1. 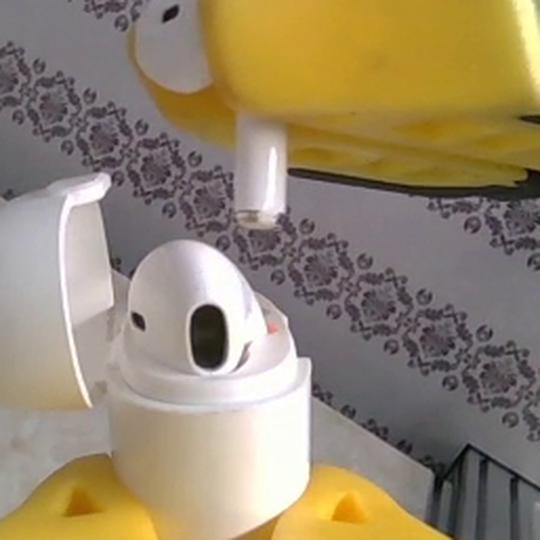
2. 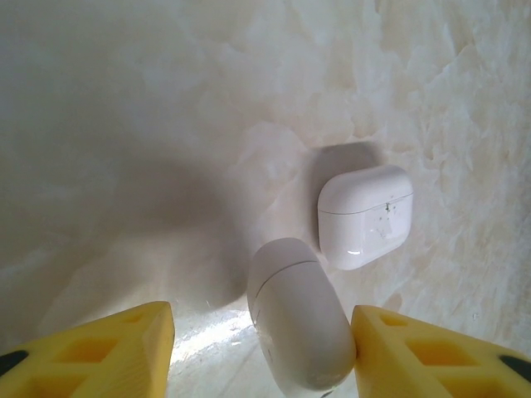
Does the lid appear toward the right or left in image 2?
Right
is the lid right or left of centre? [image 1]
Left
